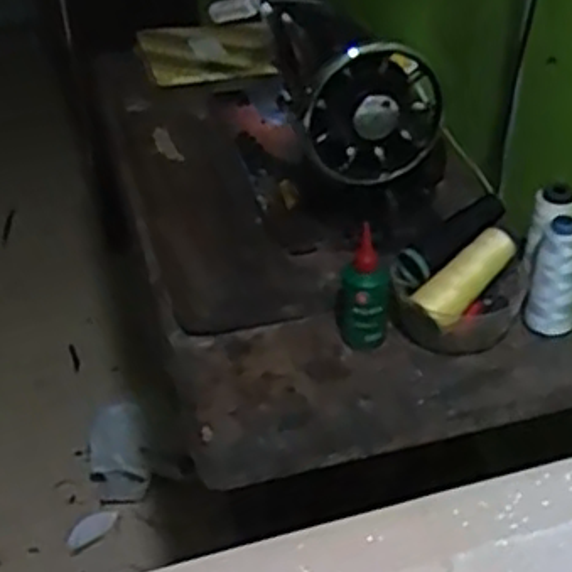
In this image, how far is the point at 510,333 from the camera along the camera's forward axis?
33.10 inches

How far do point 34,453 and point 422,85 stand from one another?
121.8cm

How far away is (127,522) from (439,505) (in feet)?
3.337

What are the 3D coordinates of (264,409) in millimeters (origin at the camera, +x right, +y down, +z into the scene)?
(-18, 102, 783)

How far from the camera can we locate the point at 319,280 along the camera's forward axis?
89.8cm

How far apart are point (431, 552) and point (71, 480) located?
111.1 cm

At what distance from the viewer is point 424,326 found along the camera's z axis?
80.4 cm

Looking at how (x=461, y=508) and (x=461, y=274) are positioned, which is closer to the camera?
(x=461, y=508)

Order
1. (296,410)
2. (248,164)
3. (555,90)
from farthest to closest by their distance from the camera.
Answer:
(248,164) → (555,90) → (296,410)

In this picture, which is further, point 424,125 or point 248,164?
point 248,164

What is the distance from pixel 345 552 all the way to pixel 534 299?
0.301 metres

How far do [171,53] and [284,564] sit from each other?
32.89 inches

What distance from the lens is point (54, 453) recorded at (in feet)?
5.754

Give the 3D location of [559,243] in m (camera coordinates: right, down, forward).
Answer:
(0.232, -0.036, 0.788)

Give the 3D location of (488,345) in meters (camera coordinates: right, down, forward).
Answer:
(0.179, 0.052, 0.825)

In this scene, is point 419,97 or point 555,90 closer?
point 419,97

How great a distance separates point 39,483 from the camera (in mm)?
1689

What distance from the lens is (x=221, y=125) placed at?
113.0 centimetres

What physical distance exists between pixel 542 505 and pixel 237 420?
0.257 meters

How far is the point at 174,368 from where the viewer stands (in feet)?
2.732

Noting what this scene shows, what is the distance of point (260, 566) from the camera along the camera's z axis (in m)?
0.646

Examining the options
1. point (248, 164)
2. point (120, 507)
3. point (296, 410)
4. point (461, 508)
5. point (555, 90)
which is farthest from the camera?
point (120, 507)

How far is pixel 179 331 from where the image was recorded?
85.5 centimetres
